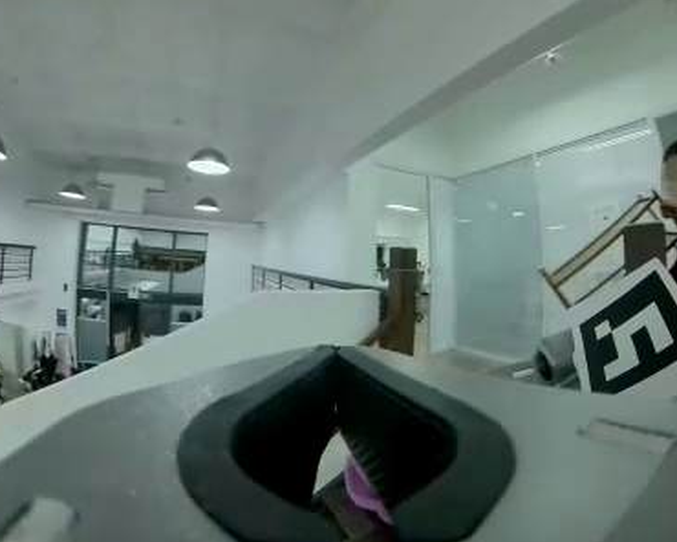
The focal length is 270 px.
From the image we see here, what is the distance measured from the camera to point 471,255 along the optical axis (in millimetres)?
3466

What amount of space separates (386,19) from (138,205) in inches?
216.22

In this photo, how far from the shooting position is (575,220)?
2263 millimetres

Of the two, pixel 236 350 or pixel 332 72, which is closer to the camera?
pixel 236 350

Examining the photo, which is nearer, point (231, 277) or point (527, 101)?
point (527, 101)

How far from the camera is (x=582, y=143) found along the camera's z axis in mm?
2061

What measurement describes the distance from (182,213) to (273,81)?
14.645 ft

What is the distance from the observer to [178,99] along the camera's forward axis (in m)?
3.252

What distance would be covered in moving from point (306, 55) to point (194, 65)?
1.470 m

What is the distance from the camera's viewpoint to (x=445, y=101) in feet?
4.679

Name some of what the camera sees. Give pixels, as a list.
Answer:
- purple cloth (366, 487)

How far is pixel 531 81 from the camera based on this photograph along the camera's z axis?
7.671ft

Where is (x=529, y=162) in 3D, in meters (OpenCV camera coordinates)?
(2.182, -1.135, 2.617)

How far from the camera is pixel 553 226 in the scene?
2.480m

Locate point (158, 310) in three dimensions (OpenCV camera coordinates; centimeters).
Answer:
(-466.6, 119.1, 657.8)

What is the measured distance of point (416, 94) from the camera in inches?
57.48

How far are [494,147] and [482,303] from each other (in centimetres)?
195.7

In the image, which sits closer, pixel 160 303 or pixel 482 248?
pixel 482 248
